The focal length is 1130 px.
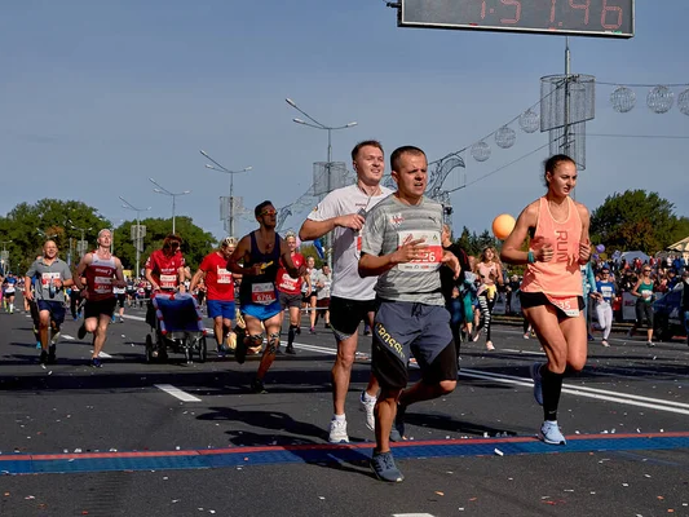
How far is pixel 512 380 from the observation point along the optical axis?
12.6 meters

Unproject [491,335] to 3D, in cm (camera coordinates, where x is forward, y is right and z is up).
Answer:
(2704, 353, -185)

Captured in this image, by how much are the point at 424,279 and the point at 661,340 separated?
21.3 m

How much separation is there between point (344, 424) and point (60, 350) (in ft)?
40.7

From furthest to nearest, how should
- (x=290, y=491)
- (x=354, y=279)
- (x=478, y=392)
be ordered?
1. (x=478, y=392)
2. (x=354, y=279)
3. (x=290, y=491)

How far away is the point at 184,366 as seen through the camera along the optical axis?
15.3m

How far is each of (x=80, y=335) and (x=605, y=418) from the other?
947 cm

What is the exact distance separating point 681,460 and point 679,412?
2.74m

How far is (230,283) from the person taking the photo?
17201mm

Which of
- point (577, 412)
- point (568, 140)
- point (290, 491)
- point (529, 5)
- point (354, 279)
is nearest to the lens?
point (290, 491)

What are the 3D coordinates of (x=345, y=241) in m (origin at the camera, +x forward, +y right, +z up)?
(7.72, 0.01, 0.12)

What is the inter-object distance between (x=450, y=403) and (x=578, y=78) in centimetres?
2082

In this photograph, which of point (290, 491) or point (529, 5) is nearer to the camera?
point (290, 491)

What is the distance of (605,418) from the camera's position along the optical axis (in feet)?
29.5

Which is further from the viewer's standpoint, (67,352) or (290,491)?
(67,352)

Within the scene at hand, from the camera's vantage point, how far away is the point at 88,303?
14964 millimetres

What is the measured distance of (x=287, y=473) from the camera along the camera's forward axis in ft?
20.6

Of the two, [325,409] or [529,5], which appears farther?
[529,5]

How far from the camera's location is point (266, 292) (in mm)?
11281

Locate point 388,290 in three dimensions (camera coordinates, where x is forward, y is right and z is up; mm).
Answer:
(6366, 248, -179)

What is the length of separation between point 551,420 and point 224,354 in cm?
1076

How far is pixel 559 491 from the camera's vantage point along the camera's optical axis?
575cm

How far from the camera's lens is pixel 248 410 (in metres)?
9.41
